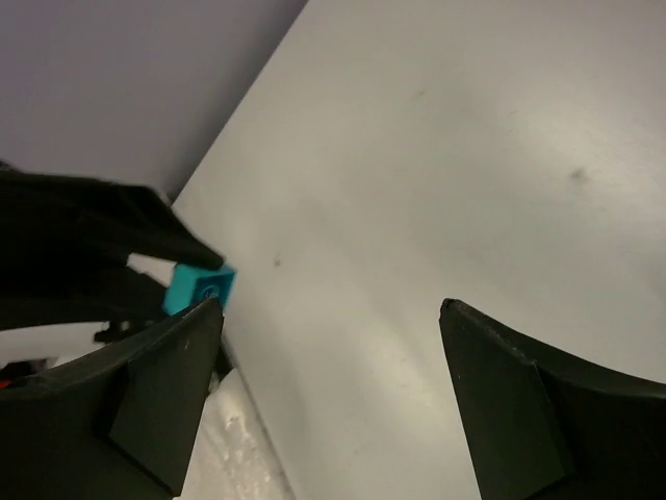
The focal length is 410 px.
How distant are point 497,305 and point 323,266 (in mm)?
210

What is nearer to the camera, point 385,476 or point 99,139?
point 385,476

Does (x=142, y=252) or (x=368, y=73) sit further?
(x=368, y=73)

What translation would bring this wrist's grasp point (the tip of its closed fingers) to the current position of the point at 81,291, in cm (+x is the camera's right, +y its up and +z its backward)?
(-14.1, -0.4, -8.3)

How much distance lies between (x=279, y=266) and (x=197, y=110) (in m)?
0.339

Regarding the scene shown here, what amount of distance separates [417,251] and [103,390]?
37.2cm

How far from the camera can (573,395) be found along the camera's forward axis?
0.065m

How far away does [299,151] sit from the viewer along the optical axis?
56.1 centimetres

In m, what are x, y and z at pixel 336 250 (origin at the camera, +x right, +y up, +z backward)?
(0.009, -0.003, -0.490)

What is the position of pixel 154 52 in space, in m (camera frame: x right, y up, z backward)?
(-0.259, 0.290, -0.602)

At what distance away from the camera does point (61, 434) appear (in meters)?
0.064

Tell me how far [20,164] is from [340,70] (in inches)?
20.00

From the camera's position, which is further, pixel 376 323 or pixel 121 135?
pixel 121 135

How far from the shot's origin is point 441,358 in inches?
15.21

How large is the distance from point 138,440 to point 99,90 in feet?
2.155

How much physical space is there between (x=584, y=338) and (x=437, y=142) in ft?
0.756

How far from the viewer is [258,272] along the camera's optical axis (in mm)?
569

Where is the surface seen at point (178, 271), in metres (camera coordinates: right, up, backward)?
(-0.087, -0.013, -0.235)

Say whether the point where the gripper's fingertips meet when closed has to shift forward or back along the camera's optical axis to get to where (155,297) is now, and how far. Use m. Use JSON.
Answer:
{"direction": "forward", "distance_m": 0.104}

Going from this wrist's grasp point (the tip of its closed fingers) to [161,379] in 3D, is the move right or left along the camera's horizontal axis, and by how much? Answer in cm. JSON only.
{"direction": "left", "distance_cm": 4.1}

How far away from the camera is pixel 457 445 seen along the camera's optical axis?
0.363 meters

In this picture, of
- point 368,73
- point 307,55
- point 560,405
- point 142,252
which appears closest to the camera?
point 560,405

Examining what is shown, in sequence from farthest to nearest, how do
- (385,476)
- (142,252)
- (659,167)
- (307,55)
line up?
(307,55), (385,476), (659,167), (142,252)

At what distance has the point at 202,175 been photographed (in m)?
0.704

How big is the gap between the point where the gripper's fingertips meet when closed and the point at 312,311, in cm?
35.1

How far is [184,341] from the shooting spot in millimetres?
114

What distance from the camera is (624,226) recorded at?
31.5cm
